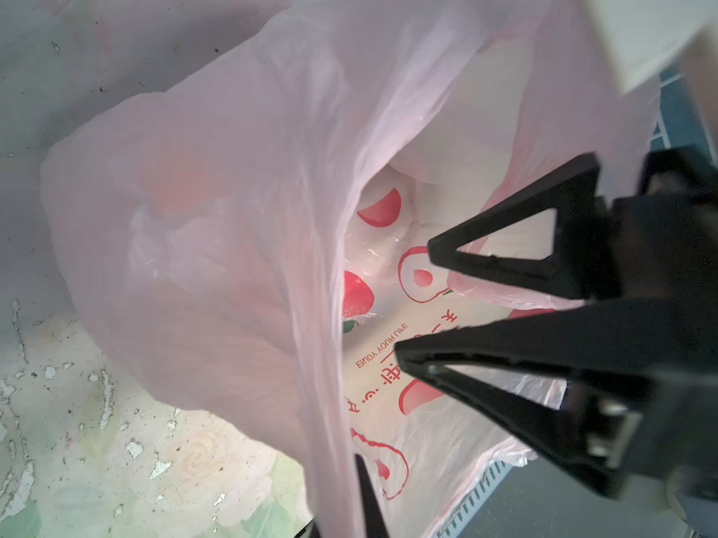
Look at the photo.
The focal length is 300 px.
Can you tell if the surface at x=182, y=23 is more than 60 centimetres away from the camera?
no

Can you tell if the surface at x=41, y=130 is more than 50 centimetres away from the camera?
no

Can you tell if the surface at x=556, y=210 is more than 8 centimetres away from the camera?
yes

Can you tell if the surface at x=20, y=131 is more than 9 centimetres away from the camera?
yes

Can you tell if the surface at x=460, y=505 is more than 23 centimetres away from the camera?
yes

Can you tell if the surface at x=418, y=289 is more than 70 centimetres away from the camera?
no

